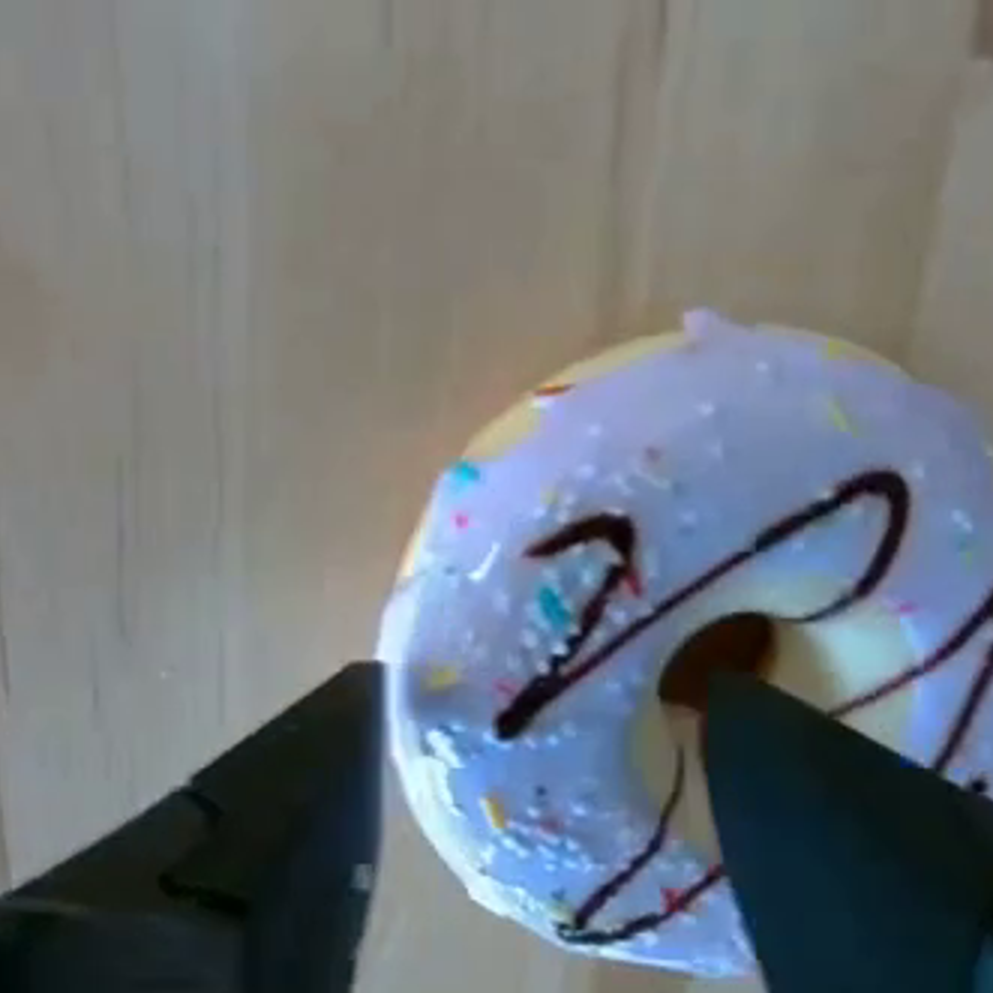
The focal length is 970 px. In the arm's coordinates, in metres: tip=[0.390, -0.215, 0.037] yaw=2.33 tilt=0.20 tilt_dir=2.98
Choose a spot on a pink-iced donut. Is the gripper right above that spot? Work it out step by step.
Pink-iced donut: pixel (862, 601)
Where the gripper would land: (565, 717)
Gap right in the picture ≈ 0.035 m
Gap up in the picture ≈ 0.012 m
Picture right, in the arm's axes = (cos(yaw), sin(yaw)) = (cos(2.33), sin(2.33)) = (-0.688, 0.725)
Picture up, in the arm's axes = (-sin(yaw), cos(yaw)) = (-0.725, -0.688)
Move = gap right × picture right + gap up × picture up = 0.035 × (-0.688, 0.725) + 0.012 × (-0.725, -0.688) = (-0.033, 0.017) m
Goal = tip + move = (0.390, -0.215) + (-0.033, 0.017) = (0.357, -0.198) m
Length of the move = √((-0.033)² + 0.017²) = 0.037 m
Lined up (within 0.02 m)? 0.037 ≥ 0.02, so no
